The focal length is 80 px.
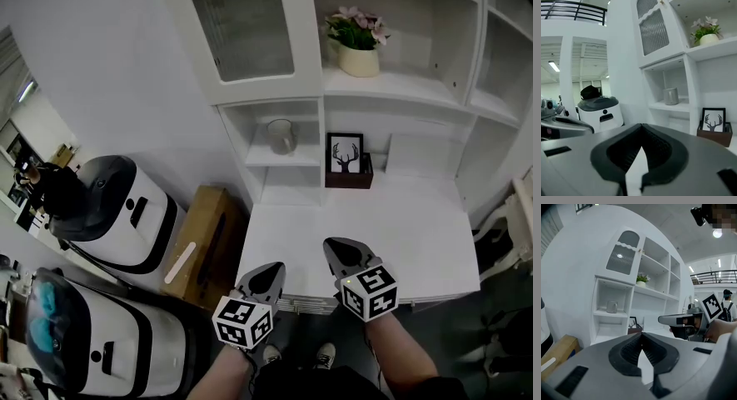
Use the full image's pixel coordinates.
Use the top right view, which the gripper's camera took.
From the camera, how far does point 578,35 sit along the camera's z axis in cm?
115.9

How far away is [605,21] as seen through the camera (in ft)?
5.382

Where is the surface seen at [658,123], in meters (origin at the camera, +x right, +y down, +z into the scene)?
(0.139, 0.191, 0.581)

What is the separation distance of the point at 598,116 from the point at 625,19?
1433mm

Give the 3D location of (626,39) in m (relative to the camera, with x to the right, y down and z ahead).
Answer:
(-0.195, -0.836, 0.958)

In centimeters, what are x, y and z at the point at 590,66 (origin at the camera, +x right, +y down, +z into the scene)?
(-237.5, -143.5, 335.2)

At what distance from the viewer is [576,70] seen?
3437mm

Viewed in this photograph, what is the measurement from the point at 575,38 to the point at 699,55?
217.9 centimetres

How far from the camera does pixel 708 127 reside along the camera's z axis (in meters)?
0.388

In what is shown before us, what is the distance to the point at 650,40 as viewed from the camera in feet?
1.245

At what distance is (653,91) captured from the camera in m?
0.545

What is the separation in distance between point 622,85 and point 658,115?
80.4cm

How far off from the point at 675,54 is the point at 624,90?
3.197ft

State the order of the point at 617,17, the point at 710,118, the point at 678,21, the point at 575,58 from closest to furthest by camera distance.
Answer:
the point at 678,21
the point at 710,118
the point at 617,17
the point at 575,58

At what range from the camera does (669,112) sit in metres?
0.667

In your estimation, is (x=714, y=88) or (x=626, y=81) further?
(x=626, y=81)

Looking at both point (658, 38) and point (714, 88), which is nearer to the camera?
point (658, 38)

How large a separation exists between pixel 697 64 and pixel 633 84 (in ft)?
2.401

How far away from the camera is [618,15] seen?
3.383ft

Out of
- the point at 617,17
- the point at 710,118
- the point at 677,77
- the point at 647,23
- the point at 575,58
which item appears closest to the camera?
the point at 647,23

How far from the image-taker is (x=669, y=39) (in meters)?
0.294

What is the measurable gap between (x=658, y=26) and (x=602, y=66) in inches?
160.20

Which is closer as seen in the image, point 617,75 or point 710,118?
point 710,118
